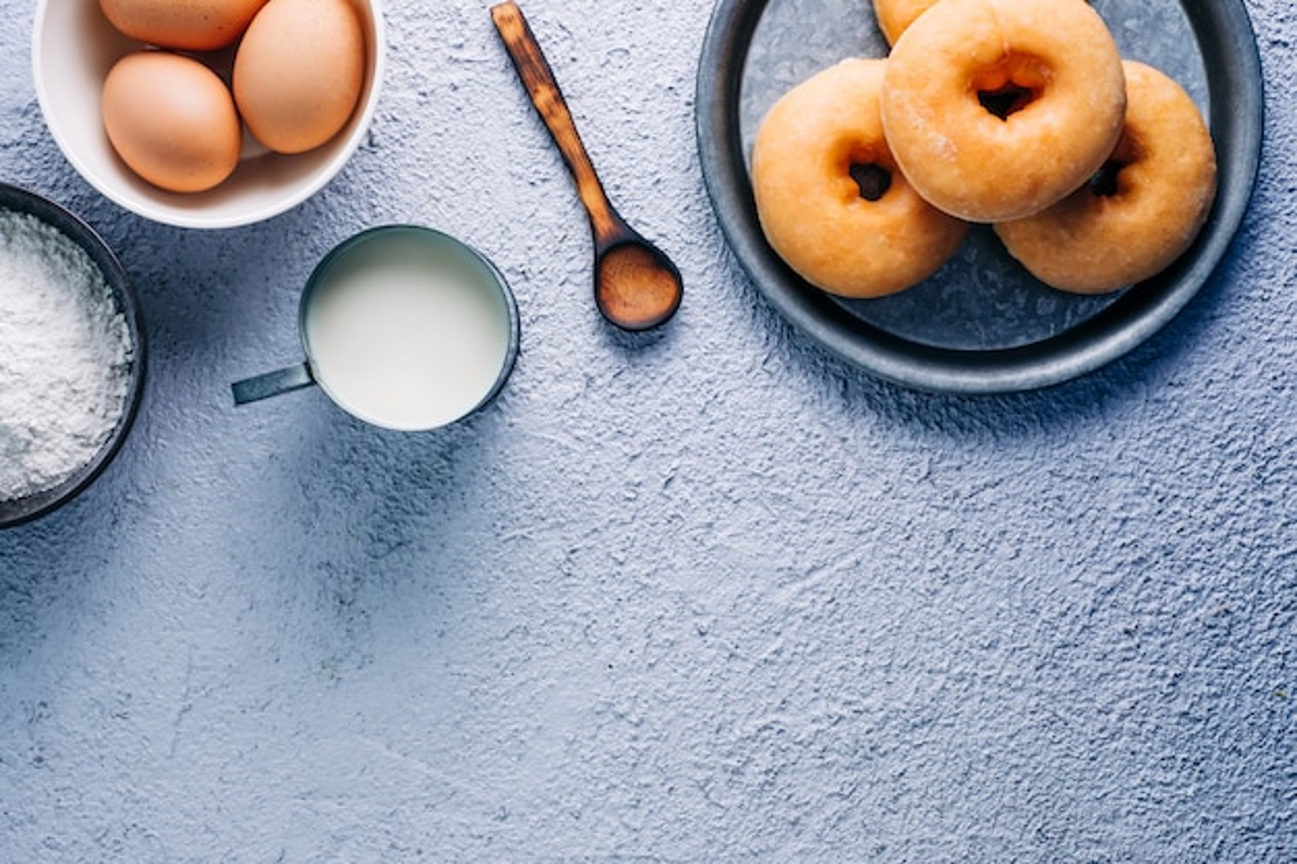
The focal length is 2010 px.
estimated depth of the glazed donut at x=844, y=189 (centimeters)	72.8
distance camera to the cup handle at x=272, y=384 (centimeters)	72.8
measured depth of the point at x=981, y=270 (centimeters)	75.4
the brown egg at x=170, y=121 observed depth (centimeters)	69.6
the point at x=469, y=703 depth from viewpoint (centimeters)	78.1
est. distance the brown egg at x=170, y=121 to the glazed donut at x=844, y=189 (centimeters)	24.0
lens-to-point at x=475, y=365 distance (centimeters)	75.3
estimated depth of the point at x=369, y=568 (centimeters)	78.2
